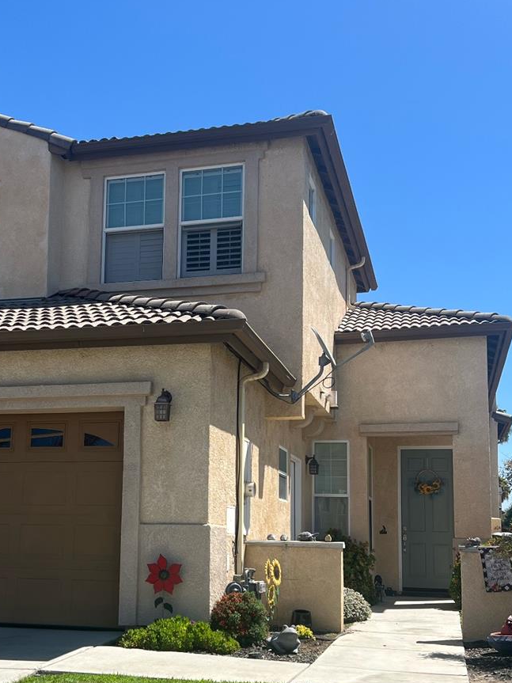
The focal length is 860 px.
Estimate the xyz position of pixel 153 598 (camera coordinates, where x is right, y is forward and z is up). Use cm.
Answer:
(-117, 955, -294)

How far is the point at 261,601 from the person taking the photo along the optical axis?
10303 mm

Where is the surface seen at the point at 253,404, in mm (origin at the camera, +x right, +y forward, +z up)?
(-38, 12222, -906)

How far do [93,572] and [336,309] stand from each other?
344 inches

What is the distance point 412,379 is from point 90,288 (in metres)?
6.57

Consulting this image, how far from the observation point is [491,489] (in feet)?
51.6

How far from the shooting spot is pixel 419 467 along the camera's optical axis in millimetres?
17723

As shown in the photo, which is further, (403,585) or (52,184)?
(403,585)

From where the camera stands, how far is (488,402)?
1648 centimetres

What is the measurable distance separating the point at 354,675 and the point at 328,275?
9.40 meters

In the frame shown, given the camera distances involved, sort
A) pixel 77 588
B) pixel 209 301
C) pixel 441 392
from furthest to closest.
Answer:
pixel 441 392 > pixel 209 301 > pixel 77 588

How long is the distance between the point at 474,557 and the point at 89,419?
497 cm

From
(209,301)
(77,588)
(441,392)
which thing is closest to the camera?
(77,588)

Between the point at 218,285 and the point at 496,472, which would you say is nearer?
the point at 218,285

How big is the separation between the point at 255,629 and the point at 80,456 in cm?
295

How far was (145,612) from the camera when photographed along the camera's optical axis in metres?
9.52

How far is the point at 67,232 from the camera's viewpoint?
1376 cm

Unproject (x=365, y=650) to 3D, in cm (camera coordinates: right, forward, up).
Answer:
(122, 945, -345)

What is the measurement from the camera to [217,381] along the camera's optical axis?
33.4 ft

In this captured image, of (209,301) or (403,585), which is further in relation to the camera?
(403,585)

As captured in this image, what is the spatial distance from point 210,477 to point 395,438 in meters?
8.47

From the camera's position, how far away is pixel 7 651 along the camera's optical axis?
8.29m

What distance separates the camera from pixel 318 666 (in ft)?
26.9
